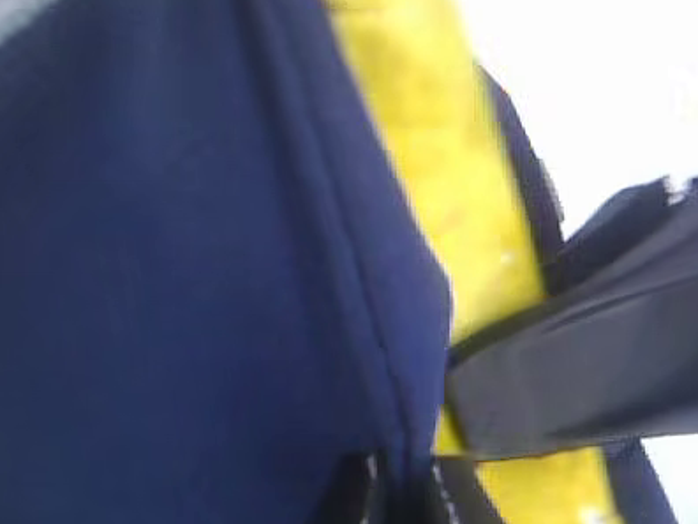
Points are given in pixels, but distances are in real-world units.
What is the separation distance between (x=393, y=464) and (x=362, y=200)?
34 mm

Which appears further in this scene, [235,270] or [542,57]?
[542,57]

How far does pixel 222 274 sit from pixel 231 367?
1.3cm

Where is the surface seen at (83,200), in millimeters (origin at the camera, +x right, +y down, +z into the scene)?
(-36, -8, 122)

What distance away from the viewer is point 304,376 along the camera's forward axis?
116 millimetres

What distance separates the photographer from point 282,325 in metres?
0.117

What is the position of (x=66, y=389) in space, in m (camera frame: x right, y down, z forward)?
(-0.039, 0.018, 0.122)

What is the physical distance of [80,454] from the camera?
0.401 ft

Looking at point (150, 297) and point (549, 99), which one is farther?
point (549, 99)

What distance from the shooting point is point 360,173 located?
4.28 inches

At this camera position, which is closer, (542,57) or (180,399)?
(180,399)

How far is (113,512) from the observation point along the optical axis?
12.2cm

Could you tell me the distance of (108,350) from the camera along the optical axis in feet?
0.398

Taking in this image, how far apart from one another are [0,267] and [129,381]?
24mm

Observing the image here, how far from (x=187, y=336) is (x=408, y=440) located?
34 mm

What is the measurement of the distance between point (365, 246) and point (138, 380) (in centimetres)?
3.8

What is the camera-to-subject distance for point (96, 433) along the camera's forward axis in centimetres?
12.2

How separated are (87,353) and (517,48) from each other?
1.617 feet

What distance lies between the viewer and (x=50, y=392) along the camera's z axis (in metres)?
0.122

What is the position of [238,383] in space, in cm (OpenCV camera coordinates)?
(-1.5, 1.7, 11.8)

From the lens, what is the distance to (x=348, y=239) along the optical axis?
4.25 inches
